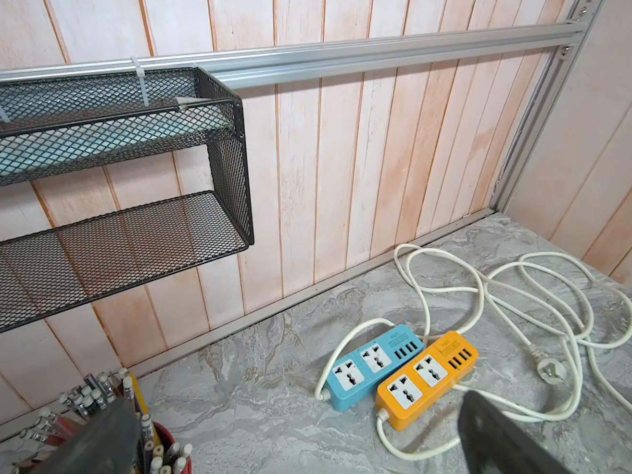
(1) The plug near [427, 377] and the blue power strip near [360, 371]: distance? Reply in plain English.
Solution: approx 90mm
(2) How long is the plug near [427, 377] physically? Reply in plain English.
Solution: About 162mm, I think.
